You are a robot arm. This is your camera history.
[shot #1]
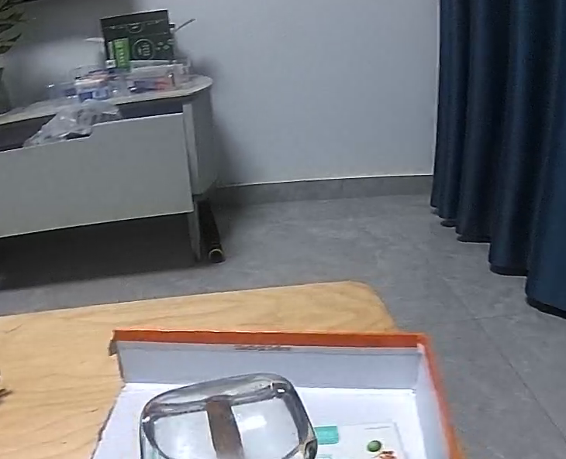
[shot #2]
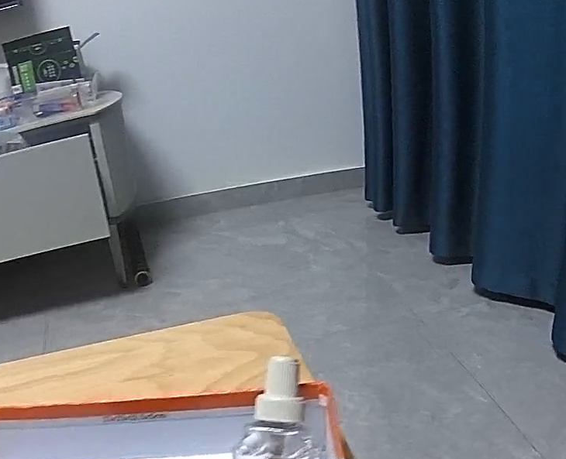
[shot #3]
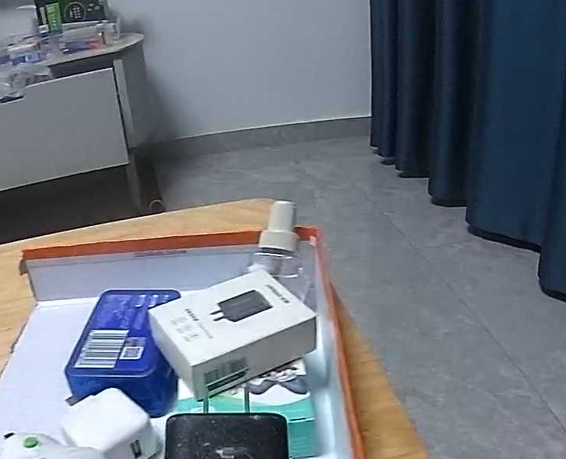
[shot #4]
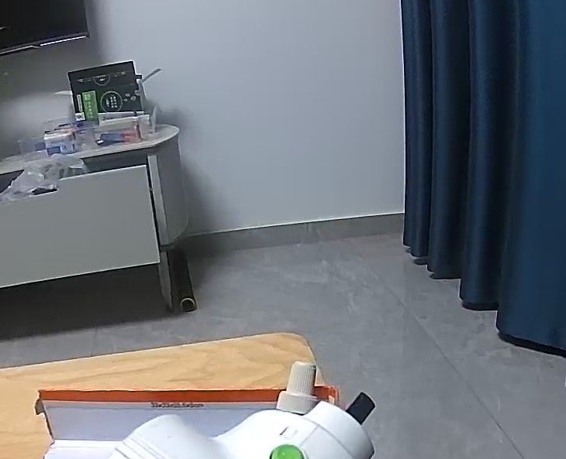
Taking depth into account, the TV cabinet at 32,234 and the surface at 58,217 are 7 centimeters apart.
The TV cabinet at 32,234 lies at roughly 122 centimeters from the camera.
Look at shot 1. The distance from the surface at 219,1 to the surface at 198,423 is 160 centimeters.
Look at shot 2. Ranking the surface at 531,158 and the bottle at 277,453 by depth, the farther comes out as the surface at 531,158.
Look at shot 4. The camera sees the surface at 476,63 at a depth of 122 centimeters.
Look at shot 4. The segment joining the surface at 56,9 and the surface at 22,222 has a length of 62 centimeters.
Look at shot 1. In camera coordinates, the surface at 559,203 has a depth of 112 centimeters.
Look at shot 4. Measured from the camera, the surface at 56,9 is 140 centimeters away.
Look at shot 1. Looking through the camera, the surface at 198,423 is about 12 centimeters away.
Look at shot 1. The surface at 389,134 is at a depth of 180 centimeters.
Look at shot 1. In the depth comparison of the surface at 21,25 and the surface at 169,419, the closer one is the surface at 169,419.
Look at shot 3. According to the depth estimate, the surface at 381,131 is 168 centimeters from the camera.
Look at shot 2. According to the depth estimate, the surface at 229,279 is 135 centimeters from the camera.
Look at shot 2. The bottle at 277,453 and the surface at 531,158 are 93 centimeters apart.
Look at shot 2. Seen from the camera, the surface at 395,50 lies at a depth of 135 centimeters.
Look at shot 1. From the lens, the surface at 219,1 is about 155 centimeters away.
